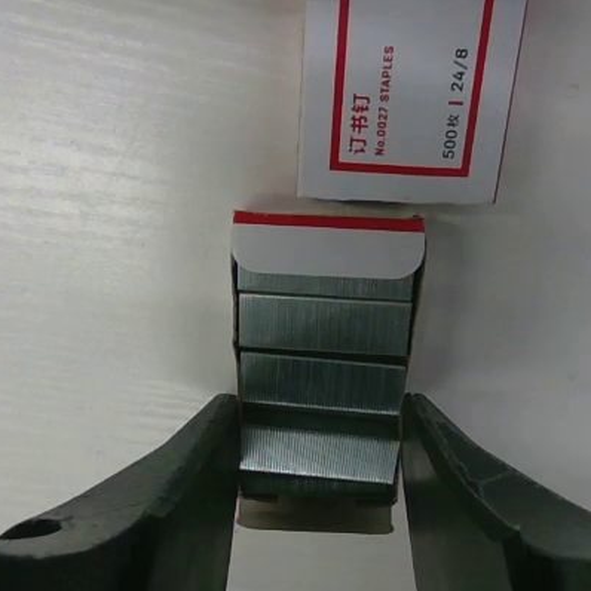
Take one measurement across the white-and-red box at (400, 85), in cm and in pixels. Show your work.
Real size ≈ 3.8 cm
Edges: (304, 82), (511, 90)
Apparent size = √((511 - 304)² + (90 - 82)²) = 207 px
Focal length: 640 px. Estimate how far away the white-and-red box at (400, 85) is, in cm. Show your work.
Distance from the camera = focal length · real size / apparent size = 640 · 3.8 / 207 = 11.7 cm
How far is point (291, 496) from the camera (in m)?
0.149
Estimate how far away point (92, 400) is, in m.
0.151
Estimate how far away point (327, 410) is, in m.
0.141
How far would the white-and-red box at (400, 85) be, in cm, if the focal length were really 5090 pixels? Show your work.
Distance from the camera = focal length · real size / apparent size = 5090 · 3.8 / 207 = 93.4 cm
